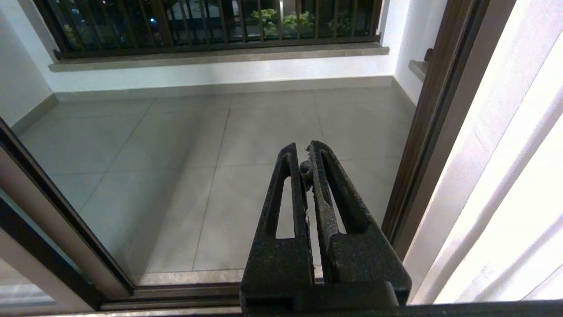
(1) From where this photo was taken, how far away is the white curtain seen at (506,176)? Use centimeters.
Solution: 30 cm.
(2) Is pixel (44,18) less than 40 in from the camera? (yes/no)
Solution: No.
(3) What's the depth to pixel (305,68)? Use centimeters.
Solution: 218 cm.
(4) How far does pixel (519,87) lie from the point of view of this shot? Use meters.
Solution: 0.27 m.
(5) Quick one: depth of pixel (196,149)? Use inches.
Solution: 65 in.
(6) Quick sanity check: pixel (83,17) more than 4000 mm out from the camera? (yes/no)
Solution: No.
